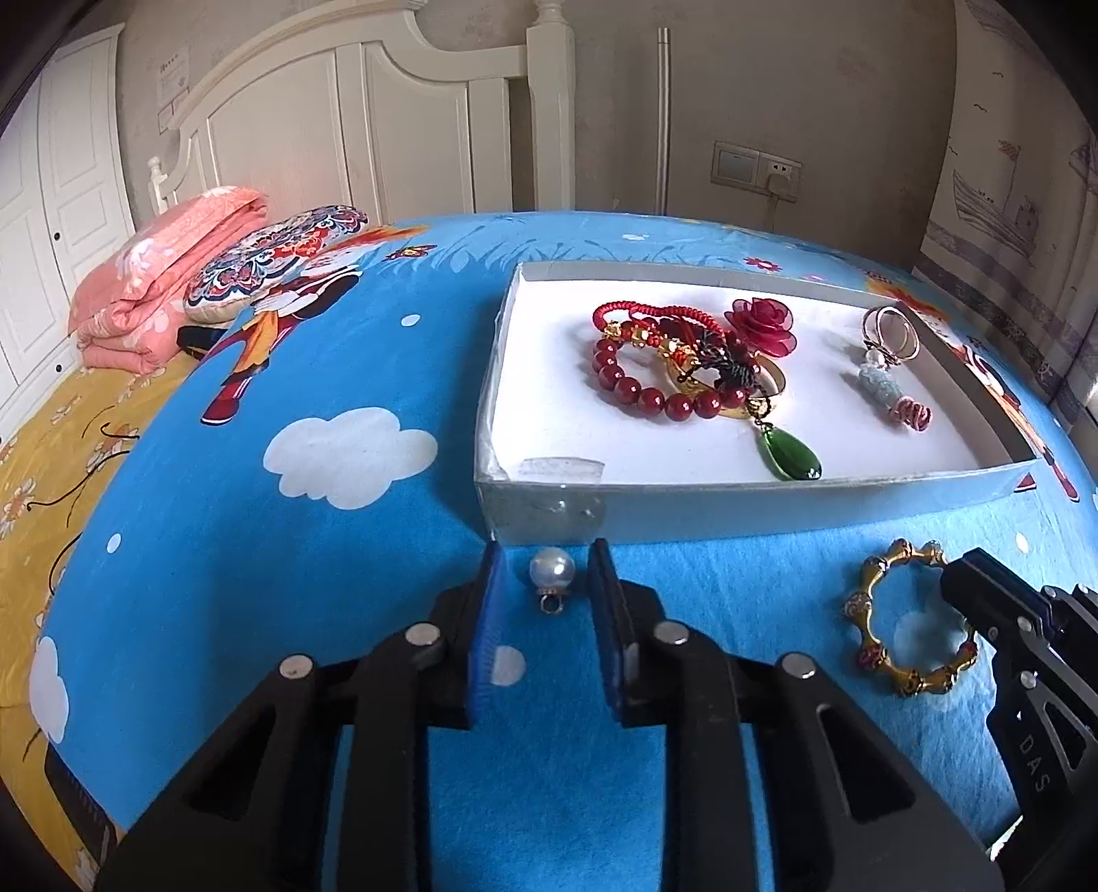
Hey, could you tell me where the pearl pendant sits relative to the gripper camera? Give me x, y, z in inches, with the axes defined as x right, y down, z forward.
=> (0.0, 1.4, 4.7)
